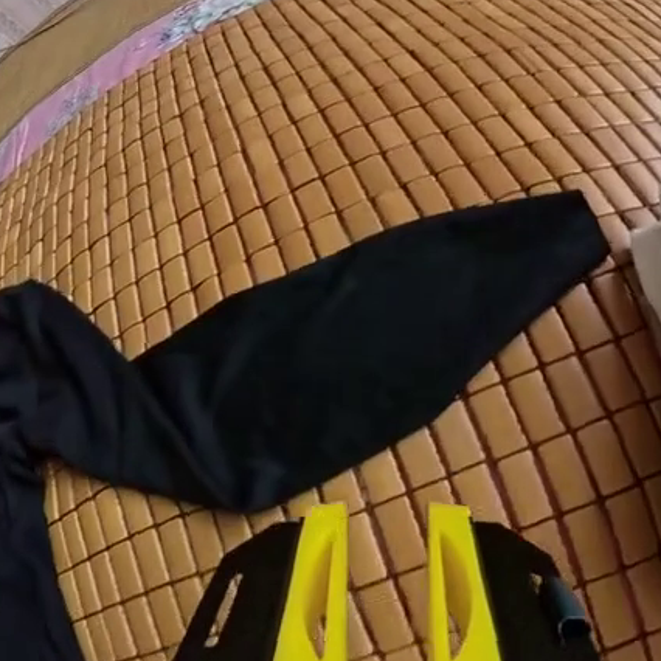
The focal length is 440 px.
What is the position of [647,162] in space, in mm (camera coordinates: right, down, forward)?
(197, -132, 246)

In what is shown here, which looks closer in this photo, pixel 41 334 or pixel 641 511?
pixel 641 511

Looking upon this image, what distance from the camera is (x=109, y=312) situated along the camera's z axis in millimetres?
327

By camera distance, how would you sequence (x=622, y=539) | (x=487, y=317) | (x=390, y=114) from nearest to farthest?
(x=622, y=539), (x=487, y=317), (x=390, y=114)

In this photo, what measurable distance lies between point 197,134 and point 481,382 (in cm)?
33.0

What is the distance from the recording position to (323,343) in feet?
0.817

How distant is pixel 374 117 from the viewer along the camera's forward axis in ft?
1.060

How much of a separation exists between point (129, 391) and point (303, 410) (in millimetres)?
127

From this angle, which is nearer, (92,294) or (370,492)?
(370,492)

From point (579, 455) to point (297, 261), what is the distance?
0.651 ft

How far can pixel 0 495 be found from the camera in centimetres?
29.5

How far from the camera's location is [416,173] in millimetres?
286

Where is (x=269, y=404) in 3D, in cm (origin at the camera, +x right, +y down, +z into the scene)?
(-3.5, 4.0, 24.4)

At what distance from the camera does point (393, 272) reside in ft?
0.838

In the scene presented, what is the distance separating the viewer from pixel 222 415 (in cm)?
25.1

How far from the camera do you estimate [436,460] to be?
0.205 metres

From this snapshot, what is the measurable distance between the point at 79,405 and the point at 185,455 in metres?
0.112

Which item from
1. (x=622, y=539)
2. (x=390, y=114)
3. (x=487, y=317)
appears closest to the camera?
(x=622, y=539)

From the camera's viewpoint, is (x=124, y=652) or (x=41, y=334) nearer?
(x=124, y=652)

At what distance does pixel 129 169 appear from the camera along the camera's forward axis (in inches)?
15.81

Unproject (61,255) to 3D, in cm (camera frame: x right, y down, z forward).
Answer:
(-25.0, -8.9, 38.8)

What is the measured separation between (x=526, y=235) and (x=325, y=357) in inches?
5.28

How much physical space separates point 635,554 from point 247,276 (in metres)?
0.276
